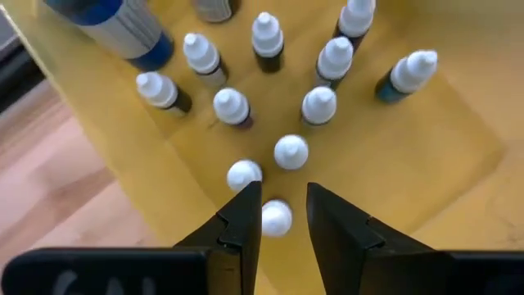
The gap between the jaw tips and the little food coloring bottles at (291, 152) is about 3.0 centimeters.
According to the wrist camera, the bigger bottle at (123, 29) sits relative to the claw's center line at 6.8 centimeters up.
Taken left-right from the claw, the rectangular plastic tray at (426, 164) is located 9.0 centimeters to the right.
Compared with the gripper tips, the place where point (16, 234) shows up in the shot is lower.
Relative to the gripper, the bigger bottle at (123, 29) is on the left.
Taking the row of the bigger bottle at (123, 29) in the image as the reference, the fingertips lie below it.
